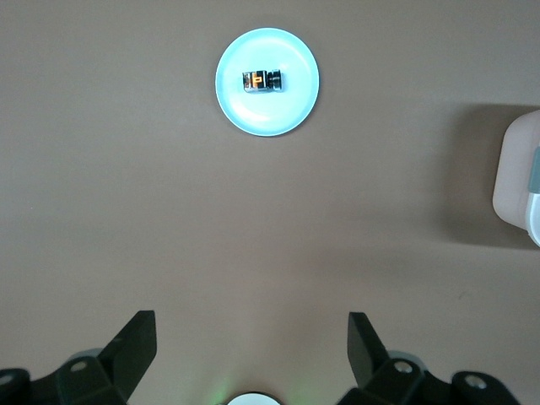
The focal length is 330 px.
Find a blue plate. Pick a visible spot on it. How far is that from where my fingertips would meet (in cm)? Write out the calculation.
Where the fingertips would meet: at (252, 329), depth ~ 16.4 cm
Blue plate: at (263, 114), depth ~ 60.2 cm
Forward = object depth - fingertip depth = 60.2 - 16.4 = 43.8 cm
Right of the fingertips ~ -0.6 cm
Down from the fingertips ~ -23.1 cm
Distance = sqrt(forward**2 + right**2 + down**2) = sqrt(43.8**2 + (-0.6)**2 + (-23.1)**2) = 49.5 cm
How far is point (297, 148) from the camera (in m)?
0.613
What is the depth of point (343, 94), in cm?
59.2
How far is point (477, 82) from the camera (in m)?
0.572
